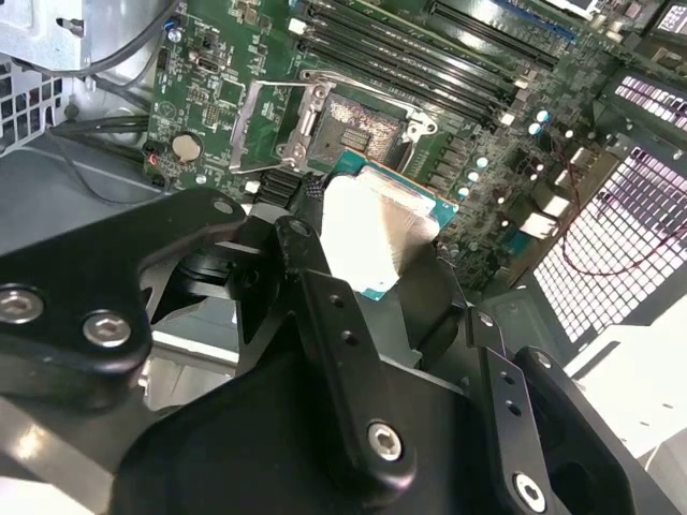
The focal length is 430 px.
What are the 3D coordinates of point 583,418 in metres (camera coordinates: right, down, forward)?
(0.054, 0.036, 0.093)

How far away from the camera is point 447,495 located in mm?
67

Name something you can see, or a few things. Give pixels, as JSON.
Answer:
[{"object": "cpu cover", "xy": [239, 129]}]

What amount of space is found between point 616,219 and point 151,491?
0.977 ft

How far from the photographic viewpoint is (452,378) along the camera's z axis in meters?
0.101

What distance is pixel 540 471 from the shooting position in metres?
0.071

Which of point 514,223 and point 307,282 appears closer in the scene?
point 307,282

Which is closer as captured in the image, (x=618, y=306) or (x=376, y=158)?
(x=618, y=306)

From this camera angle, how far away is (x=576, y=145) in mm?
297

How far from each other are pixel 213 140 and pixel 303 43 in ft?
0.323

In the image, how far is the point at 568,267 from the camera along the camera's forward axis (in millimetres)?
295

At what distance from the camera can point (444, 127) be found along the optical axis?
30.3 cm

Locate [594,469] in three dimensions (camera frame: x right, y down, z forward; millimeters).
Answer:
(52, 44, 86)

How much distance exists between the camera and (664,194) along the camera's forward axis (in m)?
0.239

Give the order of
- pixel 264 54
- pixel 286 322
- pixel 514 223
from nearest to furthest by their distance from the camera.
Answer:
pixel 286 322, pixel 264 54, pixel 514 223

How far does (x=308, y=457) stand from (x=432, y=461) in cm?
2.2

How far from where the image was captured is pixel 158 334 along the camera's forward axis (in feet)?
0.724

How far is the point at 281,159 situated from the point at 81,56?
0.458 feet
